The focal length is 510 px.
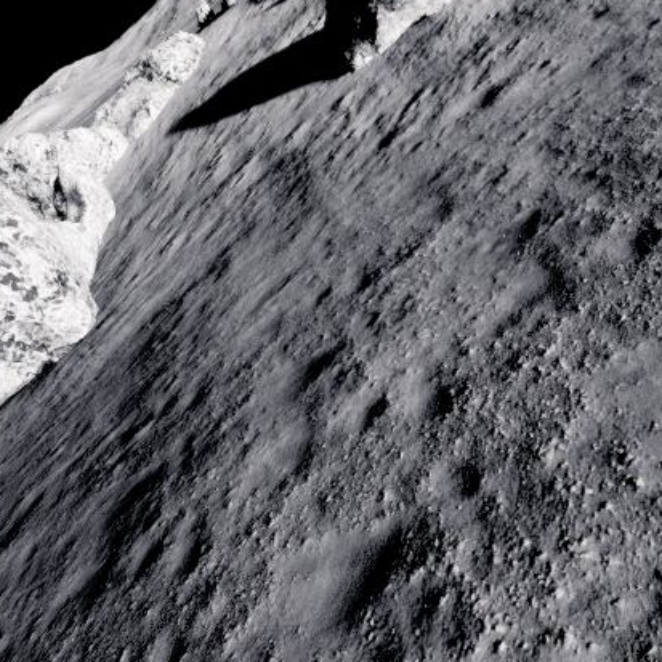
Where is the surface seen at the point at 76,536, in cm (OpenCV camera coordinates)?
(-483, 392, 938)

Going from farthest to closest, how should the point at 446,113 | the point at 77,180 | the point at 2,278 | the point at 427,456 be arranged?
the point at 77,180 → the point at 2,278 → the point at 446,113 → the point at 427,456

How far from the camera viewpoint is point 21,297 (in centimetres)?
1764

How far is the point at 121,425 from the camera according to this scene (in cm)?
1192

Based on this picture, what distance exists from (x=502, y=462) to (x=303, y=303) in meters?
6.45

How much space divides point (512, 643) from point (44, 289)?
18714 millimetres

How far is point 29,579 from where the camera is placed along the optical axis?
363 inches

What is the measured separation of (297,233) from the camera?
14.3 metres

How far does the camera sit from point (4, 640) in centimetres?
822

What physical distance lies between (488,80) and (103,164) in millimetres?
28921

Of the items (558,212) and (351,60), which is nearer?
(558,212)

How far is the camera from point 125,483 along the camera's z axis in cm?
976

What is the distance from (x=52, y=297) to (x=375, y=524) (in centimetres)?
1672

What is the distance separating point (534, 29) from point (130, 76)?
32.3 metres

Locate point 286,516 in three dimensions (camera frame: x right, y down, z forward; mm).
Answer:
(-591, 2477, 6529)

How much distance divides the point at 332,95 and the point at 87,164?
68.6 ft

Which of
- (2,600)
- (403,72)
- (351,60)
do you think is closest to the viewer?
(2,600)

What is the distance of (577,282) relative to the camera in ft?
22.3

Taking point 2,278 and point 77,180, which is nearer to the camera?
point 2,278

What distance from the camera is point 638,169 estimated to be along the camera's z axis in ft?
26.1

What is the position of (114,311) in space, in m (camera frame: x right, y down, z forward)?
(-8.11, -0.60, 19.59)

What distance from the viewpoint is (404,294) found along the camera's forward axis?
8996mm
